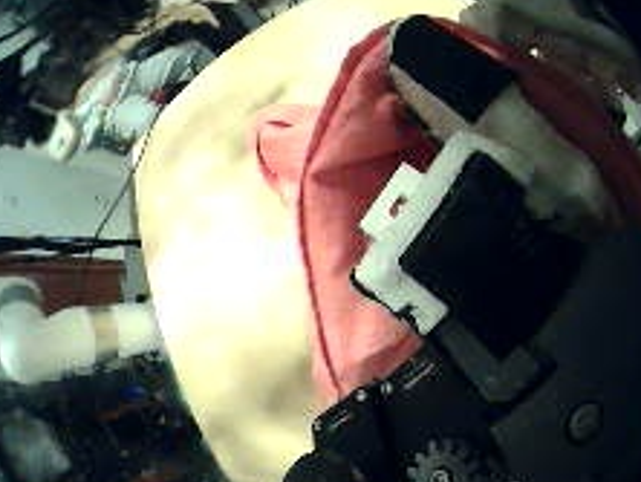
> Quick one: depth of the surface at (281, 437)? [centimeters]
20.7 cm from the camera.
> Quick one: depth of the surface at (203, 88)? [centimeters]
33.5 cm from the camera.
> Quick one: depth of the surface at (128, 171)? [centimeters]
158.1 cm from the camera.
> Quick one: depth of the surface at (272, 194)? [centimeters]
24.9 cm from the camera.
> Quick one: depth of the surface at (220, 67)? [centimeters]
32.9 cm from the camera.
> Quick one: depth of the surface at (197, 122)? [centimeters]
32.0 cm from the camera.
